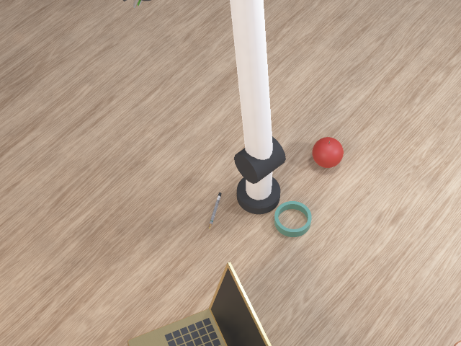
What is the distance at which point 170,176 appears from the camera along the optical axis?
212.8 cm

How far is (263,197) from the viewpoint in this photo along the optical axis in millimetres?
2035

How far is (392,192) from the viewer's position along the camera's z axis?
2095 mm

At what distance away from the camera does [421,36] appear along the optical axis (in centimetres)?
243.2

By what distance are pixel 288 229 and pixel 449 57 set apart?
2.615 feet

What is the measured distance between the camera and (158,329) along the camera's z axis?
6.093ft

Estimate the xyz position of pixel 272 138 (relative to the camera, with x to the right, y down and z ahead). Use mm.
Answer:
(102, -83, 1936)

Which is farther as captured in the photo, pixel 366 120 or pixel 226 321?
pixel 366 120

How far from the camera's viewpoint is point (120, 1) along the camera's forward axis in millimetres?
2529

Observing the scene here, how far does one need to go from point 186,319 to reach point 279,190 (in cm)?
42.0

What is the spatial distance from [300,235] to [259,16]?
63.8 centimetres

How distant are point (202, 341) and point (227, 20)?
107.1cm

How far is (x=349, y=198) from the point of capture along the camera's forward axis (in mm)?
2084

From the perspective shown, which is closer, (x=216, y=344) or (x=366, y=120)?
(x=216, y=344)

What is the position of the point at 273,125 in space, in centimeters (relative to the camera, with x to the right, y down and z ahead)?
(12.0, -13.4, 223.1)

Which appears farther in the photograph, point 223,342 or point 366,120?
point 366,120

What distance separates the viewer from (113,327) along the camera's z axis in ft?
6.148

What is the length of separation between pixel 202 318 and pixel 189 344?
2.85 inches

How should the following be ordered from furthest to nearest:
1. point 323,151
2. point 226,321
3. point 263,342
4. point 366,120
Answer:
point 366,120 > point 323,151 > point 226,321 > point 263,342

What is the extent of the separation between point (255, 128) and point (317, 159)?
333 millimetres

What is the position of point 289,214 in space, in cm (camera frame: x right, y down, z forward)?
(15.1, 10.7, 205.6)

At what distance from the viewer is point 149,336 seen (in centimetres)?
184.8

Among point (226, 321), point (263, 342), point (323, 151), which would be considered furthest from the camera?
point (323, 151)
